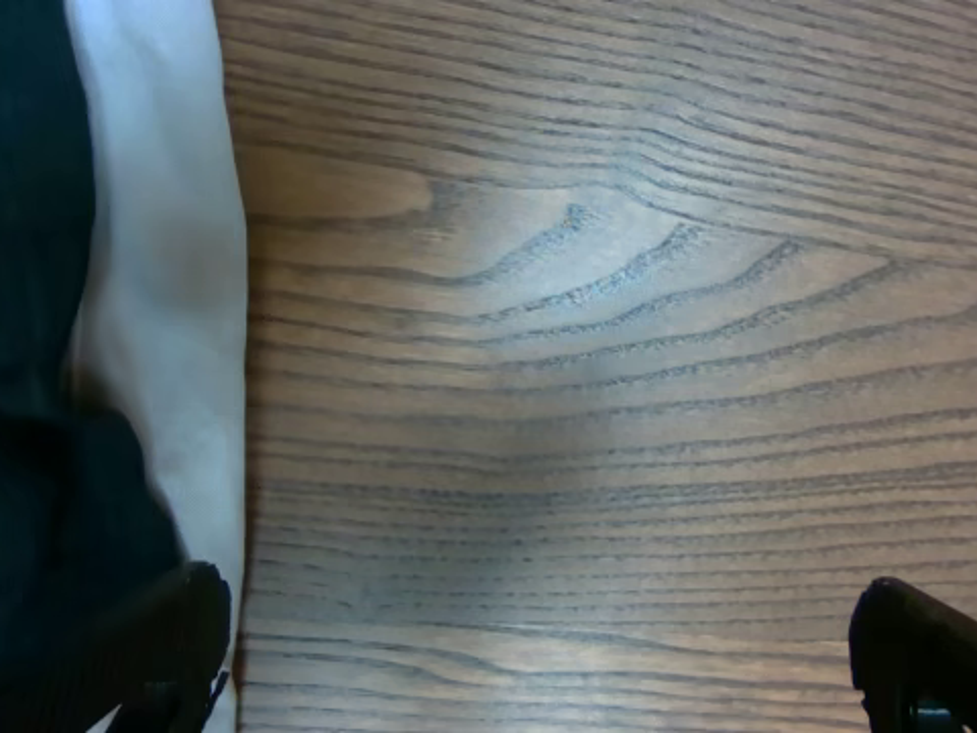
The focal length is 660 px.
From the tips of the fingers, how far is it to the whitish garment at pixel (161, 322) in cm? 10.4
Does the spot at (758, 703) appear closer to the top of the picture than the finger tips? no
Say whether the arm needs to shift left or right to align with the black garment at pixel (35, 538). left
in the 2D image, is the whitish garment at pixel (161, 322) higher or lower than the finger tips higher
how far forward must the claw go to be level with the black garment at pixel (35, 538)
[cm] 3.4
